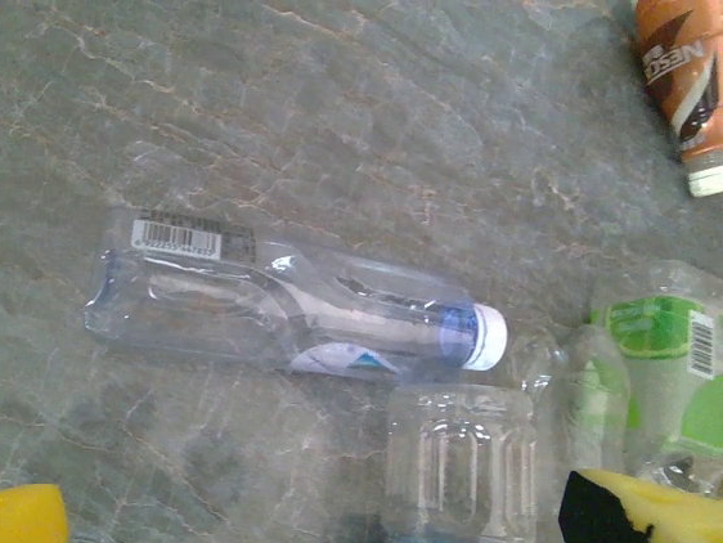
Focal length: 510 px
Right or left — which way should the gripper go to line up with the blue-labelled bottle at x=461, y=516?
A) right B) left

A

To end up at the white cap at x=490, y=337, should the green-labelled bottle at x=659, y=373 be nudged left or right?
A) right B) left

B

In the image, should the green-labelled bottle at x=659, y=373 move up or down to reach the blue-labelled bottle at x=461, y=516?
A) up B) down

B

Does a forward move of 2.2in take the gripper's fingertips past the white cap at x=490, y=337?
A) No B) Yes

A

